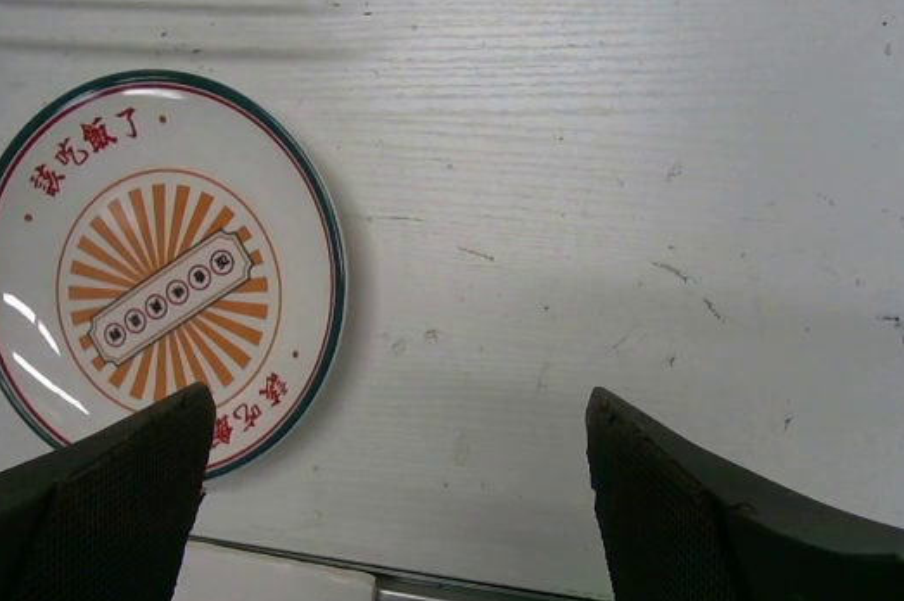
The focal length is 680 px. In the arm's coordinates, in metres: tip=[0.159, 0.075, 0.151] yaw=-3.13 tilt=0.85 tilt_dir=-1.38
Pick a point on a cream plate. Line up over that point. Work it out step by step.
Cream plate: at (158, 251)
Where the gripper would land: (476, 348)
Offset right in the image ≈ -0.145 m
Offset up in the image ≈ 0.041 m
Image right, in the arm's axes = (cos(yaw), sin(yaw)) = (cos(-3.13), sin(-3.13)) = (-1.000, -0.012)
Image up, in the arm's axes = (-sin(yaw), cos(yaw)) = (0.012, -1.000)
Move = offset right · image right + offset up · image up = -0.145 · (-1.000, -0.012) + 0.041 · (0.012, -1.000) = (0.145, -0.039) m
Target = tip + move = (0.159, 0.075) + (0.145, -0.039) = (0.304, 0.036) m
Distance to move = √(0.145² + (-0.039)²) = 0.150 m
Lined up already (within 0.02 m)? 0.150 ≥ 0.02, so no
